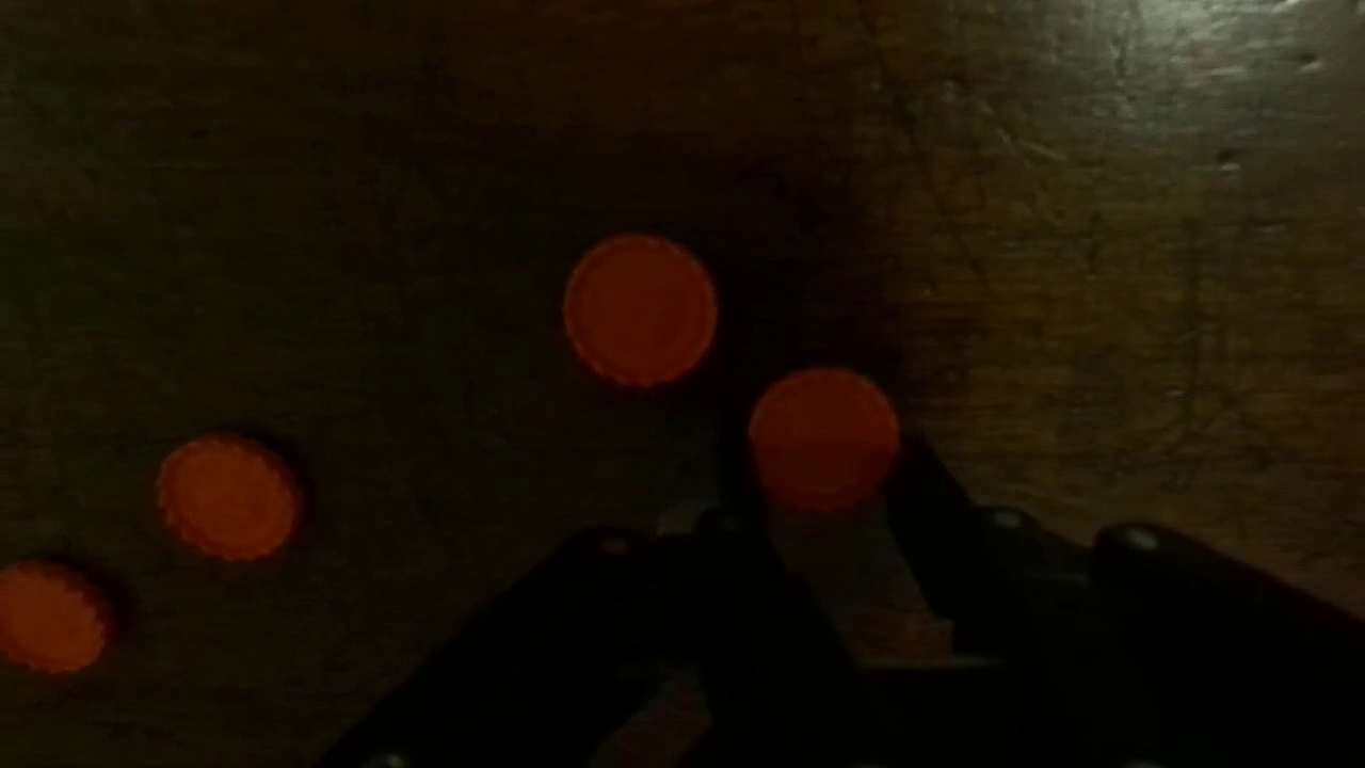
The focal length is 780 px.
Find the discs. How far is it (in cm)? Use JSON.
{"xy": [822, 440], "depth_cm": 15.1}
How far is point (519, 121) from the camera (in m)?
0.150
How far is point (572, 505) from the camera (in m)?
0.183
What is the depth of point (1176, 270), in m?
0.155
